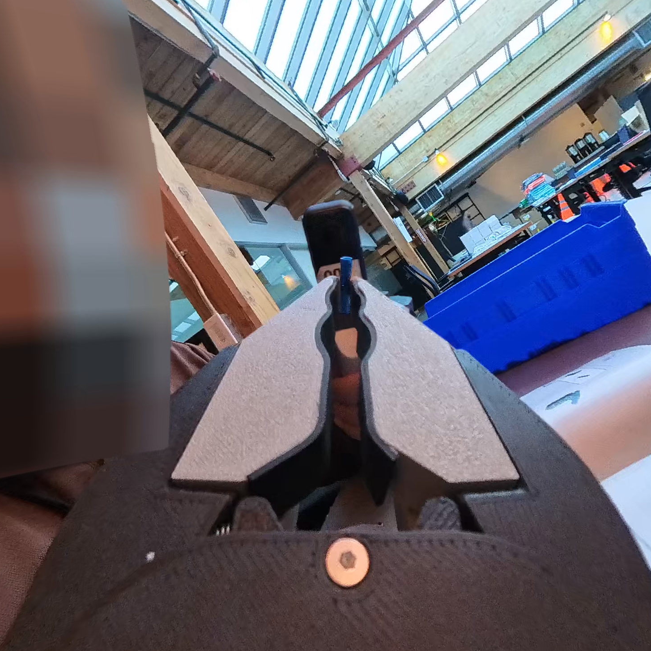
the point at <65, 510> camera distance - 291 mm.
viewer distance to the small blue pin located at <344, 285> - 132 mm.
farther from lens, the blue bin located at <558, 294> or the point at <632, 191> - The point at <632, 191>.
